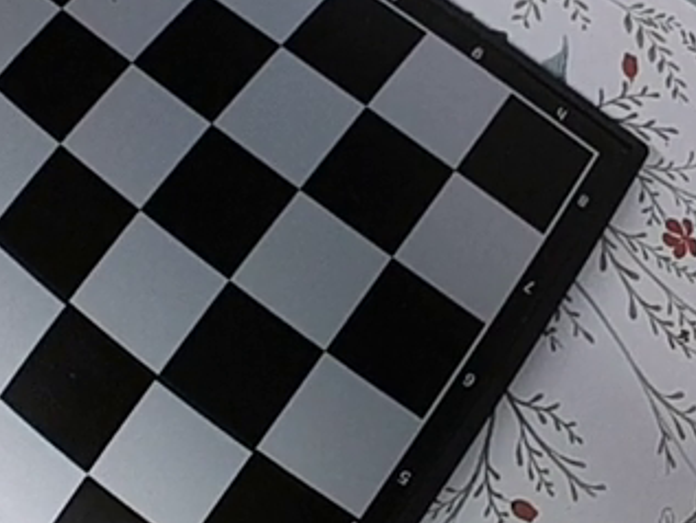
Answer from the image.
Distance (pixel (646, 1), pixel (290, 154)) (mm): 148
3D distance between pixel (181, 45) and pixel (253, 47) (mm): 22
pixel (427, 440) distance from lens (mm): 194
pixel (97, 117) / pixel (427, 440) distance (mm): 127
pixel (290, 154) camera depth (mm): 207
